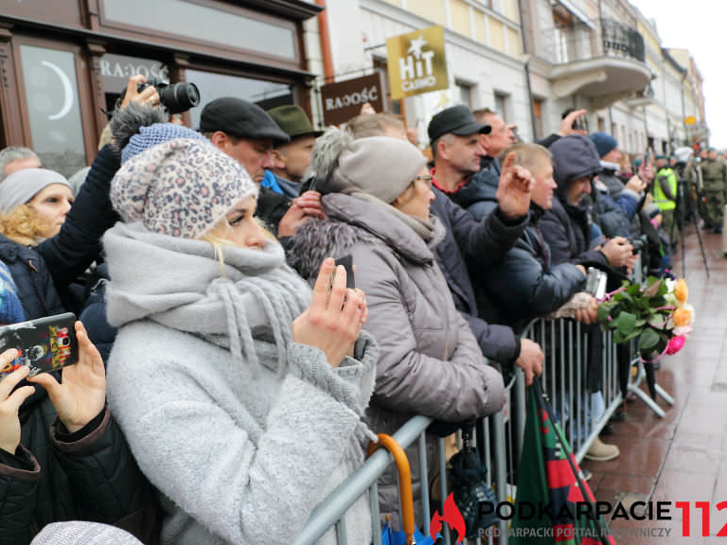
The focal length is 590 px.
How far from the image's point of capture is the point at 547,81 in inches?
677

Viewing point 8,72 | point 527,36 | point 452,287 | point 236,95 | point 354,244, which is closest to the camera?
point 354,244

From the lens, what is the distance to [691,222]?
19.1 m

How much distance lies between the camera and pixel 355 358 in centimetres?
144

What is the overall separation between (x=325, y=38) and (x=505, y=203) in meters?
6.74

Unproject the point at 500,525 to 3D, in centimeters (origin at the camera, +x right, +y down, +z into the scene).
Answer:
(56, 104, 242)

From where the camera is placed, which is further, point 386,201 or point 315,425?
point 386,201

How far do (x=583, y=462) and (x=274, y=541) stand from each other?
3.14 metres

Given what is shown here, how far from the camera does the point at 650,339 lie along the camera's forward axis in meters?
3.15

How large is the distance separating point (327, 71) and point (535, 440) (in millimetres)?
7222

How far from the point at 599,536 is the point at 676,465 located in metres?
1.63

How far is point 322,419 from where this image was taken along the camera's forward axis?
121 centimetres

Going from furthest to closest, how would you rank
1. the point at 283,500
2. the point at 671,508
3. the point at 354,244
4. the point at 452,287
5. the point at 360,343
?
the point at 671,508 > the point at 452,287 > the point at 354,244 > the point at 360,343 > the point at 283,500

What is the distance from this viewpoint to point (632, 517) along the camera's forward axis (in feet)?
10.2

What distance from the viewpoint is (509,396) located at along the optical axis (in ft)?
8.98

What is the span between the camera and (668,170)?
10.1 meters

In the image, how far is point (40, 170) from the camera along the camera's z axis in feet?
8.50

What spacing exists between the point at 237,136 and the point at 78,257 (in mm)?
1242

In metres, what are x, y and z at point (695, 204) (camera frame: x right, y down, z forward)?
(8.23, -1.68, 14.75)

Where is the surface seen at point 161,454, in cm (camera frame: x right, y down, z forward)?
(-39, 35, 114)

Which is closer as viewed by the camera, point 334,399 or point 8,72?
point 334,399

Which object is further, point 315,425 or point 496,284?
point 496,284

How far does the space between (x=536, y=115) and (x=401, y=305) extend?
53.3ft
